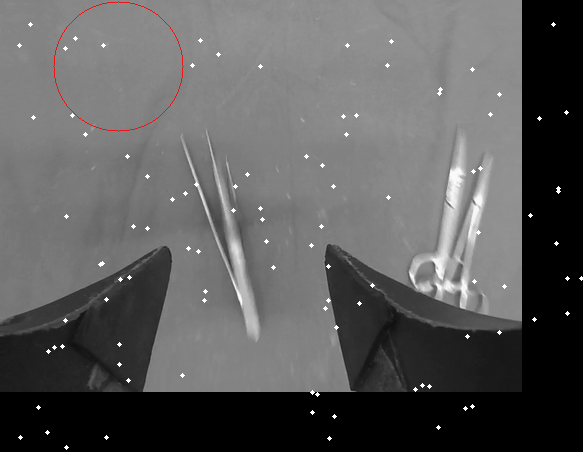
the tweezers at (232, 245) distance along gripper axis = 46 mm
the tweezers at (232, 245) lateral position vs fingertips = 15 mm left
